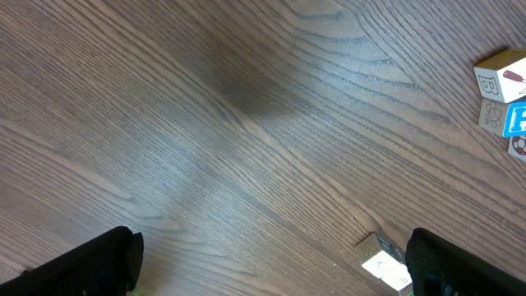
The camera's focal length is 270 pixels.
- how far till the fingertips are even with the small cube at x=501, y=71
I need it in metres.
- Looks like 0.141 metres.
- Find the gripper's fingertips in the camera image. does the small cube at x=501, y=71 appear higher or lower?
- The small cube at x=501, y=71 is higher in the camera image.
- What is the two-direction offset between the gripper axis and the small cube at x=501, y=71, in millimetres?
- You'd move 185 millimetres right and 36 millimetres up.
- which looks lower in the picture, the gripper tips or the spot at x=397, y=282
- The spot at x=397, y=282 is lower in the picture.
